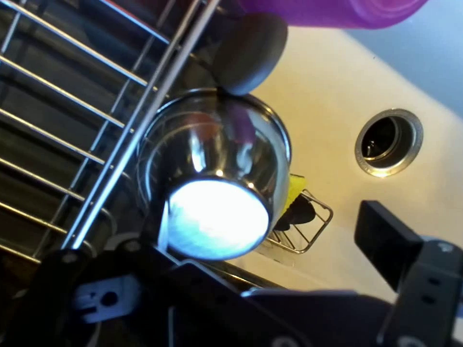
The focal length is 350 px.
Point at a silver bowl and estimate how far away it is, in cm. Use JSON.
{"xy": [213, 150], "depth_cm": 16.0}
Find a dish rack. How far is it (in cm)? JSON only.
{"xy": [25, 92], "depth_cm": 24.2}
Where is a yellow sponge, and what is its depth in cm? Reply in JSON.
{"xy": [297, 180], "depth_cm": 38.3}
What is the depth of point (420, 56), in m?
0.520
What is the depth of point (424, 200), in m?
0.614
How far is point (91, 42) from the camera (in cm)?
23.5
